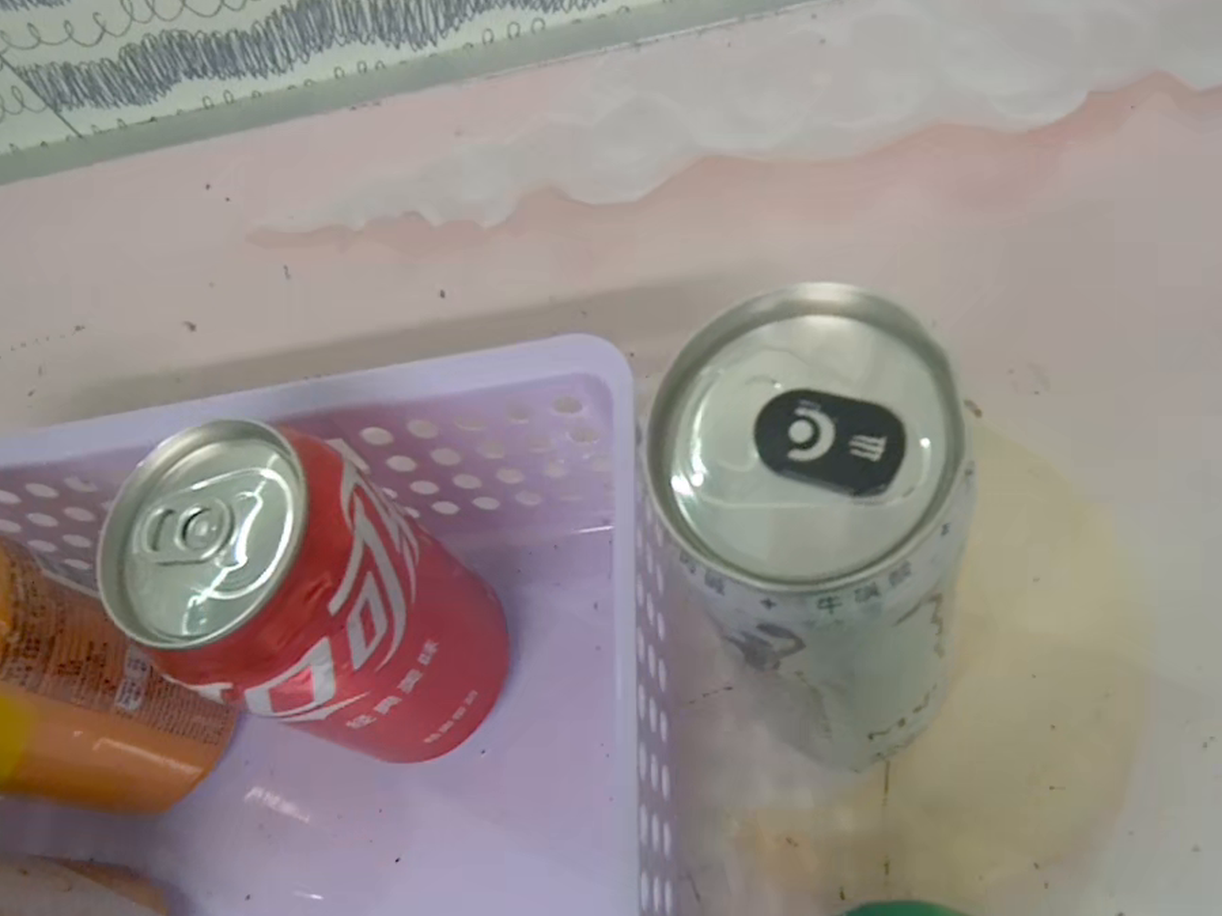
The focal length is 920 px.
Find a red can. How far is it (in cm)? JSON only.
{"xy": [294, 598], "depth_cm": 20.8}
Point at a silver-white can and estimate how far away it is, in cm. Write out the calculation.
Pixel: (810, 468)
Endpoints: (685, 579), (973, 473)
Size in pixels = sqrt((973 - 685)^2 + (579 - 473)^2) = 307 px
Physical size: about 4.9 cm
Depth = focal length * physical size / size in pixels = 920 * 4.9 / 307 = 14.7 cm
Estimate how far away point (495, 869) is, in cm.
28.7
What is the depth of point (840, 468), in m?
0.150
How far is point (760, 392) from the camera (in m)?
0.158
